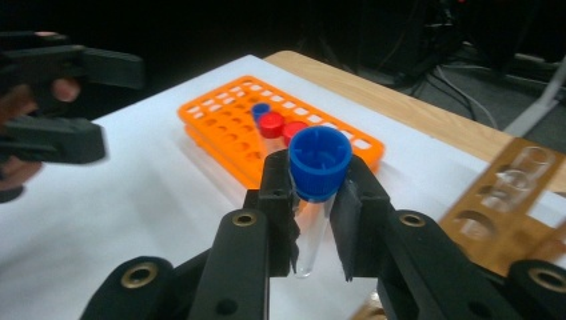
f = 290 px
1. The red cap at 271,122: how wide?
Measured across, the red cap at 271,122 comes to 1.8 centimeters.
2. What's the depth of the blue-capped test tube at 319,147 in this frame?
Measured from the camera, the blue-capped test tube at 319,147 is 8.5 centimeters away.
